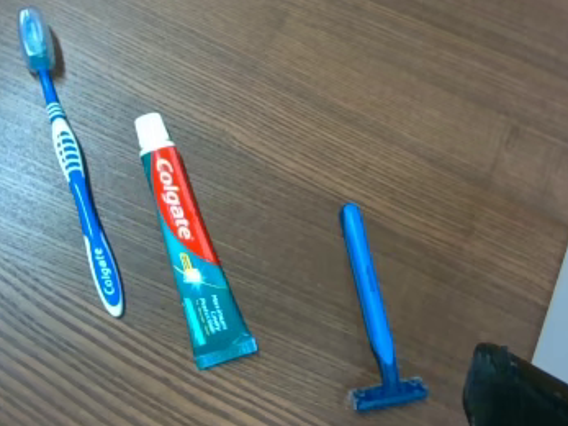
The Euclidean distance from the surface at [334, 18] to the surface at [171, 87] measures 12.0 centimeters.
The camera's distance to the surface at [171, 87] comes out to 32.1 centimeters.
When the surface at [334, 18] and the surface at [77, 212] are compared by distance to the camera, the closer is the surface at [77, 212].
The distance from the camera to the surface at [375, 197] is 33.5 centimeters.
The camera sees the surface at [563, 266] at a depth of 34.8 centimeters.
